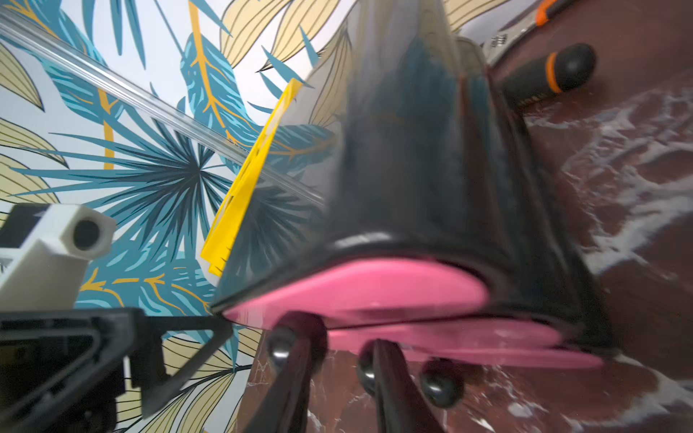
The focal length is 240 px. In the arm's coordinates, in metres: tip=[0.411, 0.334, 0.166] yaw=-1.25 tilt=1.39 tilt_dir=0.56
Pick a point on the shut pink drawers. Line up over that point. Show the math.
Shut pink drawers: at (375, 292)
Going straight down, the gripper lands at: (520, 409)
Offset right in the image: about 0.030 m, after correcting for the viewing angle (in raw pixels, the point is left of the landing spot)
Offset up in the image: about 0.008 m
Image right, in the arm's axes = (cos(yaw), sin(yaw)) = (cos(-1.25), sin(-1.25)) = (0.315, -0.949)
Image up, in the arm's axes = (-sin(yaw), cos(yaw)) = (0.949, 0.315)
Move = offset right * image right + offset up * image up = 0.030 * (0.315, -0.949) + 0.008 * (0.949, 0.315) = (0.017, -0.026) m
Goal = tip + move = (0.411, 0.334) + (0.017, -0.026) = (0.428, 0.308) m
Distance to move = sqrt(0.017^2 + (-0.026)^2) = 0.031 m
Lined up before the move (within 0.02 m)? 0.031 >= 0.02, so no
